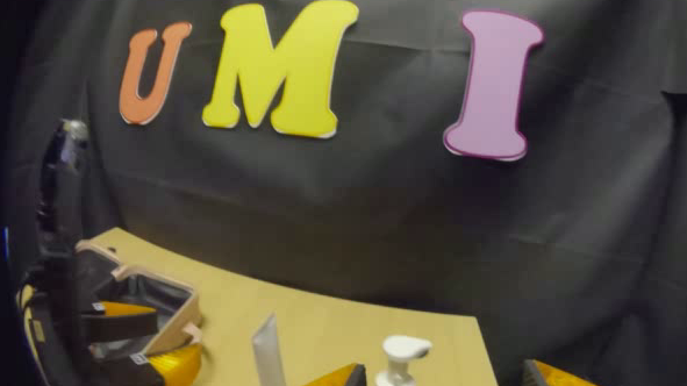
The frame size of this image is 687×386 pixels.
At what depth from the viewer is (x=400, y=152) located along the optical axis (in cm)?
75.4

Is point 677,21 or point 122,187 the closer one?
point 677,21

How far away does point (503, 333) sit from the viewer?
788 mm

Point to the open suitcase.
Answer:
(179, 317)

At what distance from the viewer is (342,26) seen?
0.740 m

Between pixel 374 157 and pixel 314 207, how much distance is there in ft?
0.586

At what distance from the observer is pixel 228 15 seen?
79.0 cm

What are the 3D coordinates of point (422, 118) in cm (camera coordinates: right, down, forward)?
(15.0, -17.1, 73.1)

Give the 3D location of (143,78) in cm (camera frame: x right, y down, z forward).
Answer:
(-57.3, -36.3, 90.9)

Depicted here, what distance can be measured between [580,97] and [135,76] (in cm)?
111.3

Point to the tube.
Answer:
(269, 359)

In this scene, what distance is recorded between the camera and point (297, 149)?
812mm

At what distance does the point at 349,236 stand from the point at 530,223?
39.1 centimetres

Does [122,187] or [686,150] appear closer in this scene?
[686,150]

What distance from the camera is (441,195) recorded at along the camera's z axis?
29.94 inches

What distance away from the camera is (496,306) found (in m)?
0.779

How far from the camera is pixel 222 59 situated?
0.811 meters

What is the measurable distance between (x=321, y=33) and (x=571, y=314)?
3.040 feet
